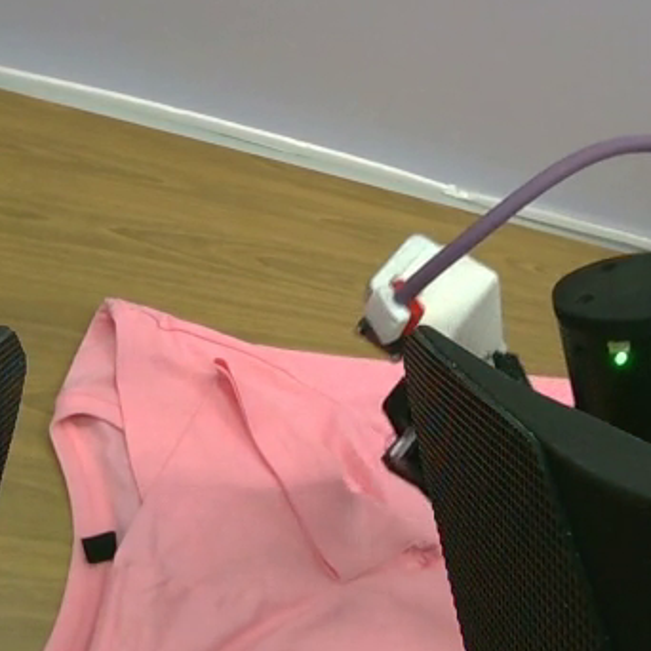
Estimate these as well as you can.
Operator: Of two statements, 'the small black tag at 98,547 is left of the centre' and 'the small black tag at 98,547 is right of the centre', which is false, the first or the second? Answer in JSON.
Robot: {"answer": "the second"}
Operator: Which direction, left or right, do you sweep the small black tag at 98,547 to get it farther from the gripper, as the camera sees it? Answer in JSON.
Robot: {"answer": "left"}
